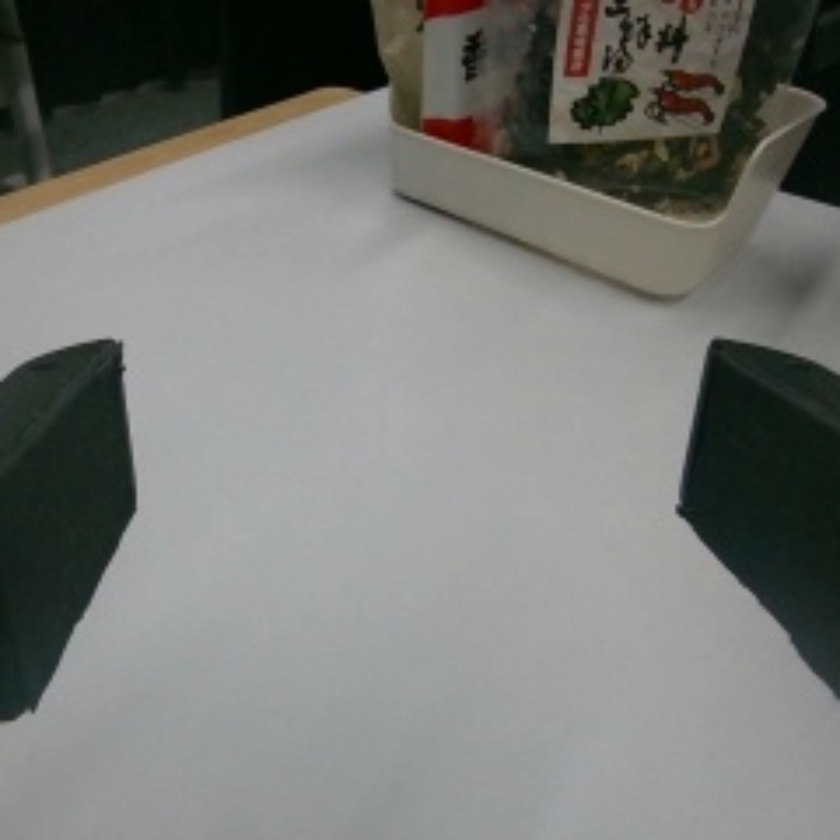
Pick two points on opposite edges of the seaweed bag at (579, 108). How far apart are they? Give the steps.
True size ≈ 19.2 cm
Edge pixels: (425, 108), (761, 108)
Apparent size = 761 − 425 = 336 px
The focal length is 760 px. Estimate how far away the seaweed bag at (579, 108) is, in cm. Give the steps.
Depth = focal length × true size / apparent size = 760 × 19.2 / 336 = 43.4 cm
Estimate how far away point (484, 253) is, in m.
0.466
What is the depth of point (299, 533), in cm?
28.6
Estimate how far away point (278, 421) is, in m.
0.334
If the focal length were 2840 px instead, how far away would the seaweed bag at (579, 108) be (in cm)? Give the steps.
Depth = focal length × true size / apparent size = 2840 × 19.2 / 336 = 162.3 cm
